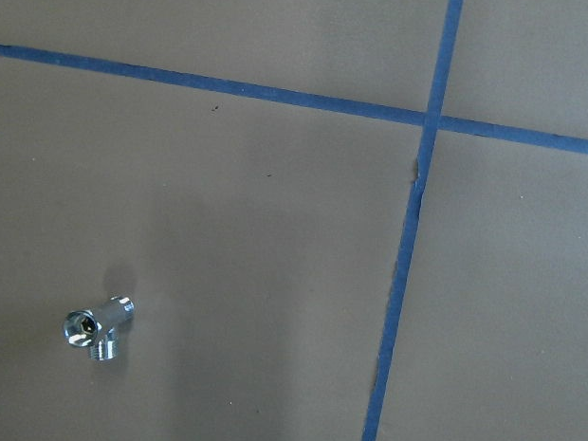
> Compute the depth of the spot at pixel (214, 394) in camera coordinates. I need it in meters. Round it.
0.33 meters
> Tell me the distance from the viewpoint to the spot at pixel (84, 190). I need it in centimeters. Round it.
34 centimeters
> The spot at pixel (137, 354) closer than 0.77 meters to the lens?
yes
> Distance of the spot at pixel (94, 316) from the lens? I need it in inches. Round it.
11 inches
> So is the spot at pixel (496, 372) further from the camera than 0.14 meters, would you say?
yes
